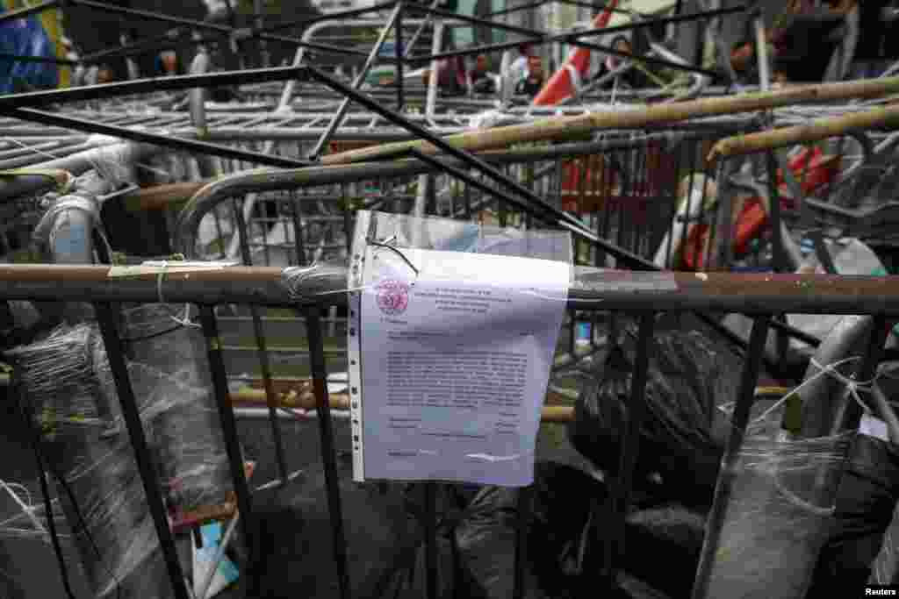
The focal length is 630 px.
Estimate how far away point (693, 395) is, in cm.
112.0
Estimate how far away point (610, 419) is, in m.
1.155
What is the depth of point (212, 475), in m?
1.362
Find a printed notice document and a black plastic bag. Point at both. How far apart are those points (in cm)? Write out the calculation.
Printed notice document: at (450, 363), depth ~ 75.4 cm
Black plastic bag: at (669, 407), depth ~ 110.5 cm
Gap in the image plane ~ 39.9 cm
Depth gap = 110.5 - 75.4 = 35.1 cm
Distance = sqrt(gap in the image plane**2 + depth gap**2) = sqrt(39.9**2 + 35.1**2) = 53.1 cm
